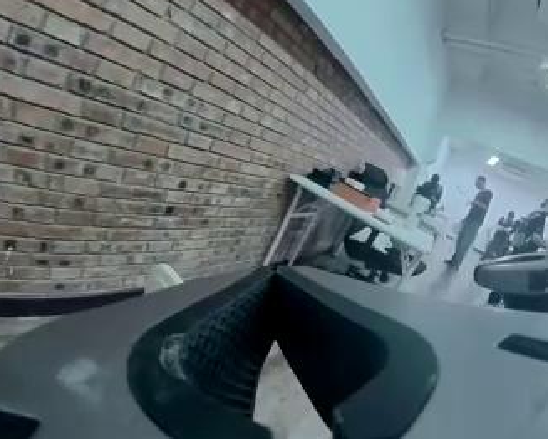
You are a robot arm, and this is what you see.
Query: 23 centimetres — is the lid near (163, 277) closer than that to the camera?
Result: no
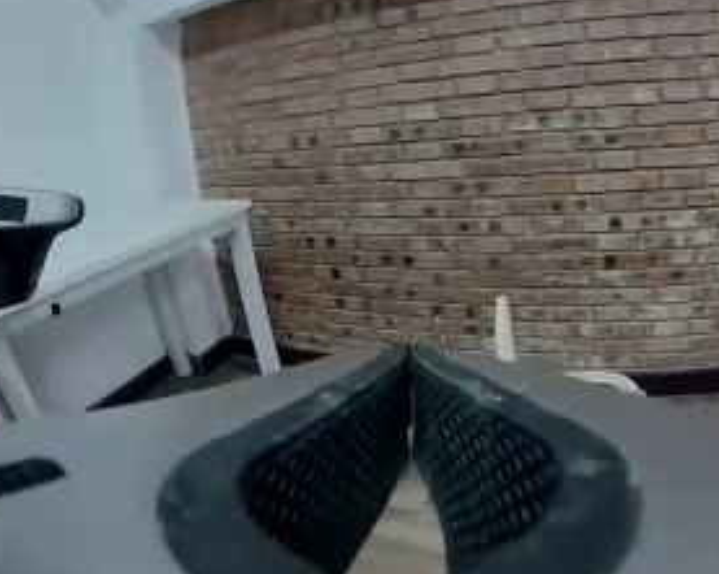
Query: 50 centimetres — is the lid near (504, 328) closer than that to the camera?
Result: no
